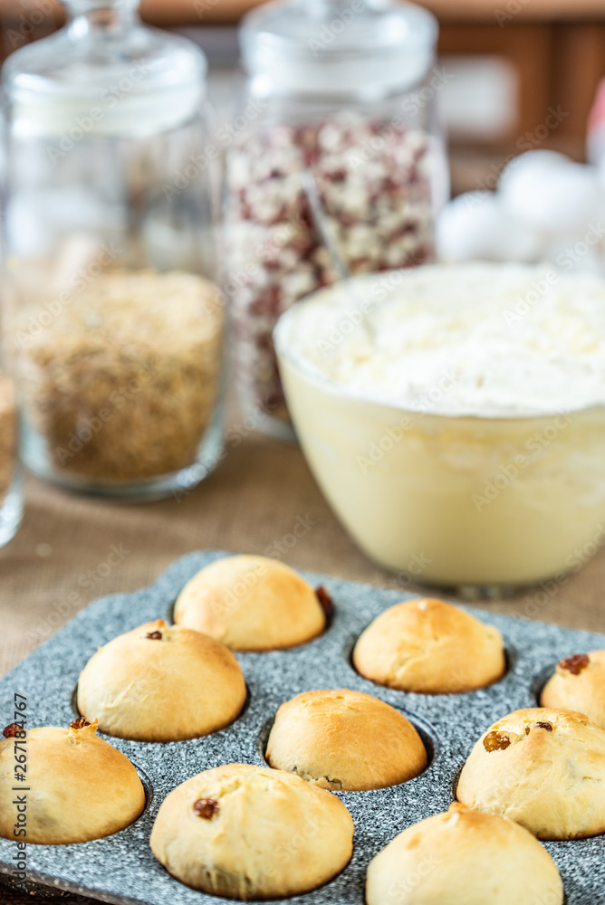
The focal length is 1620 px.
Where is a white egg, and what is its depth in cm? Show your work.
Position in the image: (483, 231)
Endpoints: (437, 220), (541, 245)
Apparent size = sqrt((541 - 437)^2 + (245 - 220)^2) = 107 px
True size ≈ 5.9 cm
Distance = focal length * true size / apparent size = 1620 * 5.9 / 107 = 89.3 cm
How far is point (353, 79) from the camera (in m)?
0.798
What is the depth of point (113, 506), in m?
0.802
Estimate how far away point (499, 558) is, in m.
0.704
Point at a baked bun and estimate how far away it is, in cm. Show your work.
Position in the image: (252, 833)
Endpoints: (154, 829), (351, 838)
Apparent size = sqrt((351 - 154)^2 + (838 - 829)^2) = 197 px
True size ≈ 6.5 cm
Distance = focal length * true size / apparent size = 1620 * 6.5 / 197 = 53.5 cm
